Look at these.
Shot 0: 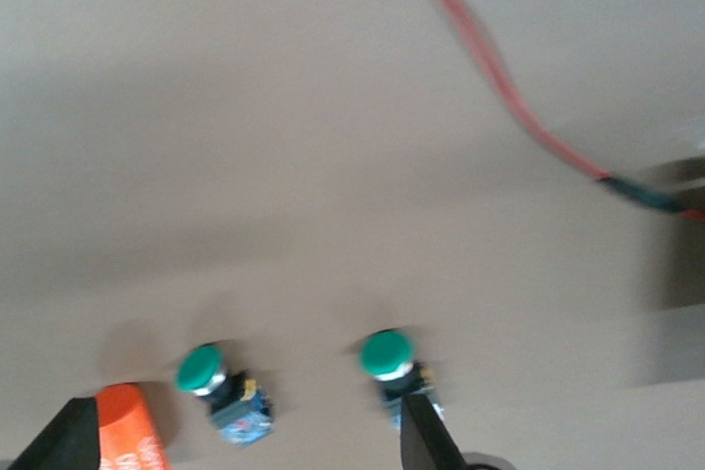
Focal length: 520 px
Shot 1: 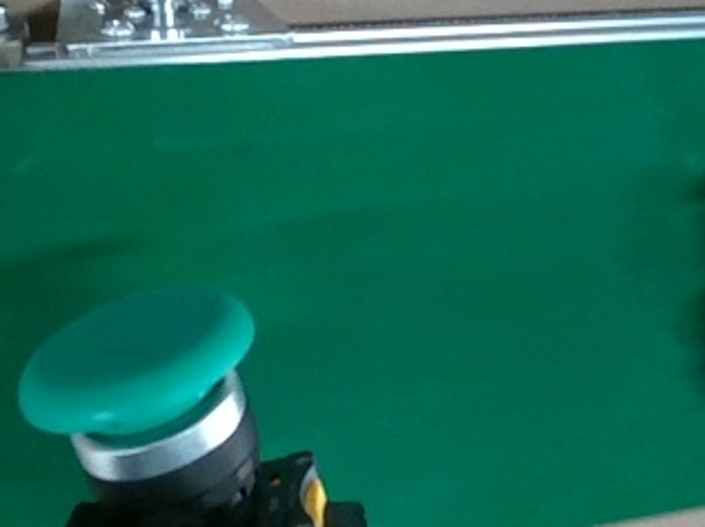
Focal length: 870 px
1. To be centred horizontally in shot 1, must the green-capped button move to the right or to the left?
Right.
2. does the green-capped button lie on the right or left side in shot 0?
Left.
